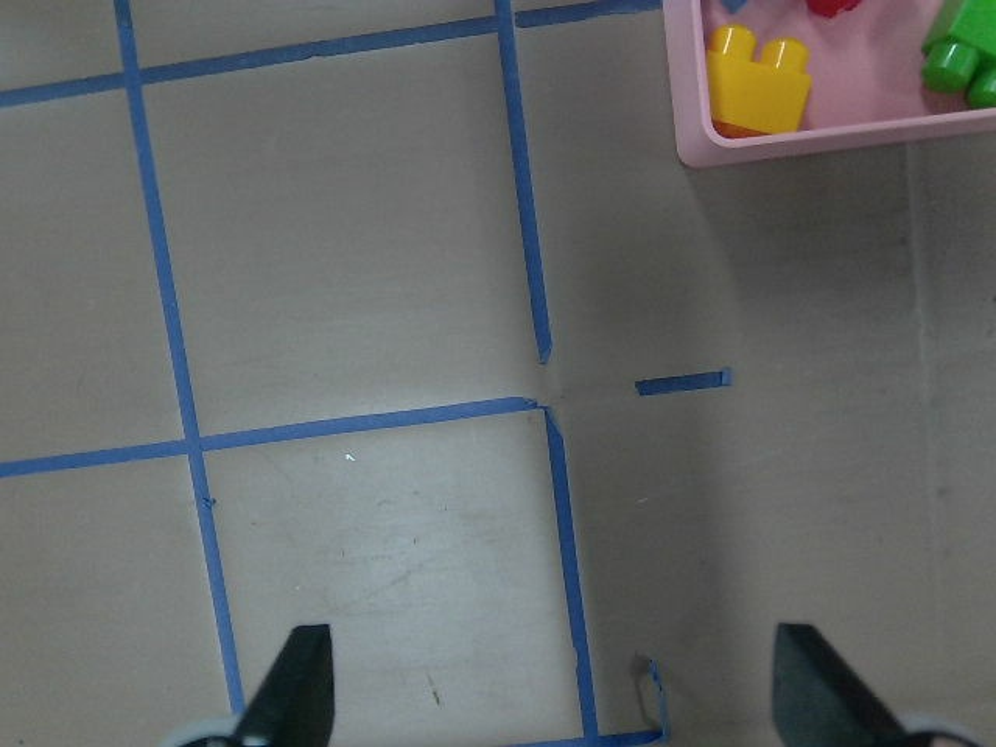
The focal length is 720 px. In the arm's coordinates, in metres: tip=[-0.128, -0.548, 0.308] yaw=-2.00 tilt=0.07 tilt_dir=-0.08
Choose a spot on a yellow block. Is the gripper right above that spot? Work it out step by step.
Yellow block: at (763, 94)
Spot straight below the gripper: (536, 440)
Gap right in the image ≈ 0.134 m
Gap up in the image ≈ 0.204 m
Image right, in the arm's axes = (cos(yaw), sin(yaw)) = (cos(-2.00), sin(-2.00)) = (-0.416, -0.909)
Image up, in the arm's axes = (-sin(yaw), cos(yaw)) = (0.909, -0.416)
Move = gap right * image right + gap up * image up = 0.134 * (-0.416, -0.909) + 0.204 * (0.909, -0.416) = (0.130, -0.207) m
Target = tip + move = (-0.128, -0.548) + (0.130, -0.207) = (0.002, -0.755) m
Distance to move = sqrt(0.130^2 + (-0.207)^2) = 0.244 m
Lined up (within 0.02 m)? 0.244 >= 0.02, so no
